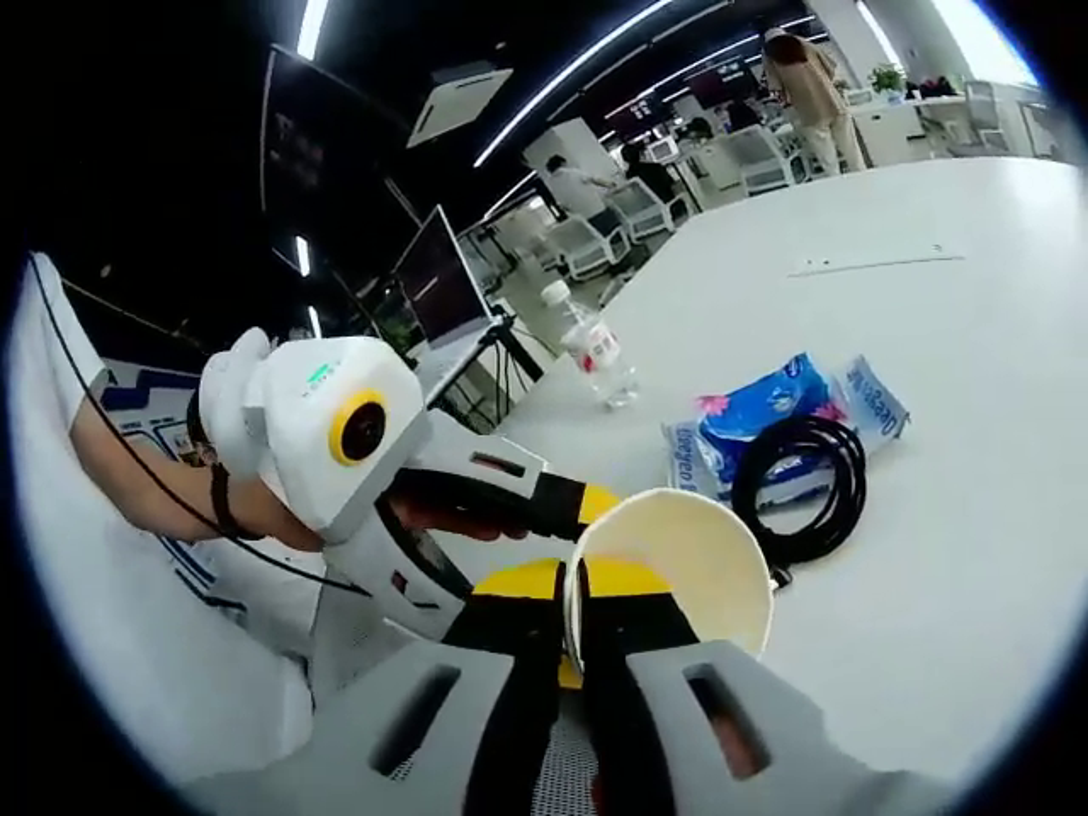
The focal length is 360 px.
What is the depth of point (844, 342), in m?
0.28
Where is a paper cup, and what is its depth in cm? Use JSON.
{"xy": [677, 534], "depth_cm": 11.1}
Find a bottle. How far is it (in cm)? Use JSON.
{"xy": [595, 349], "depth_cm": 41.4}
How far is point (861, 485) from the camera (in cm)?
16.8
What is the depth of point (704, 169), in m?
4.30
